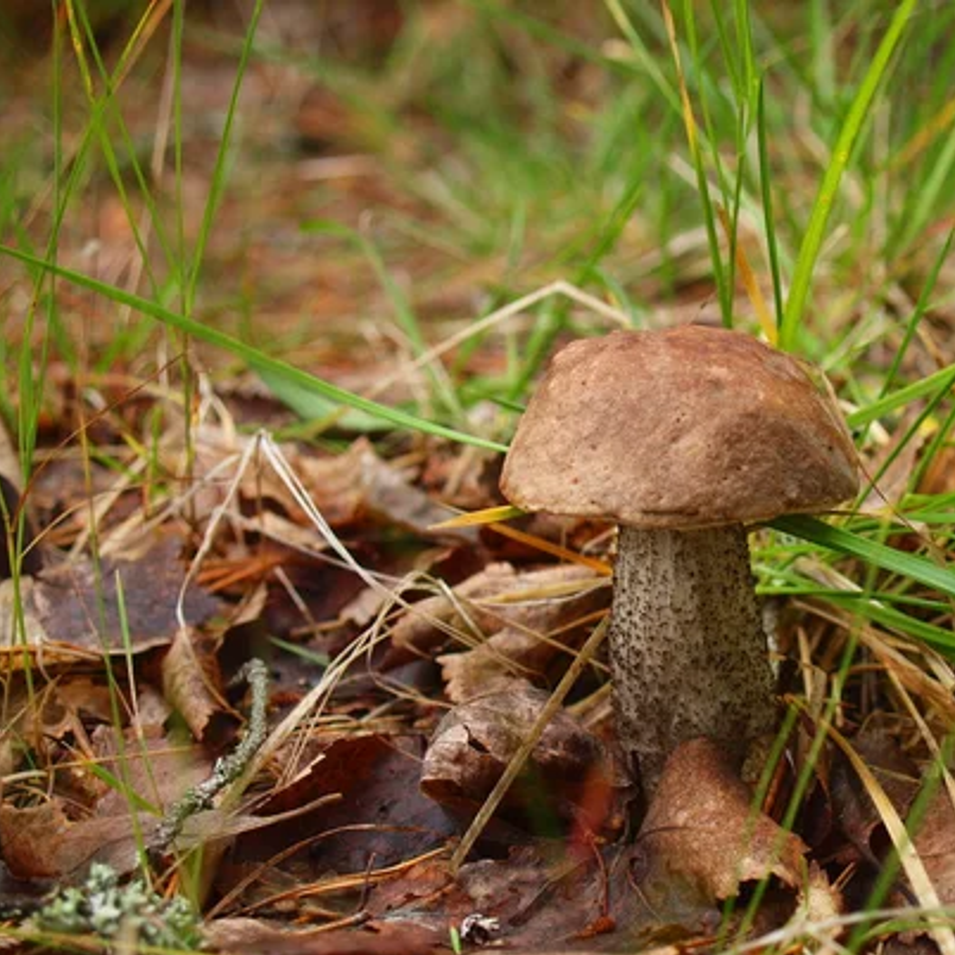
In reality, the twig at 224,763 is 0.2 inches wide.
To grasp the mushroom, the gripper must open about 2.7 inches.
The physical length of the twig at 224,763 comes to roughly 1.8 inches.
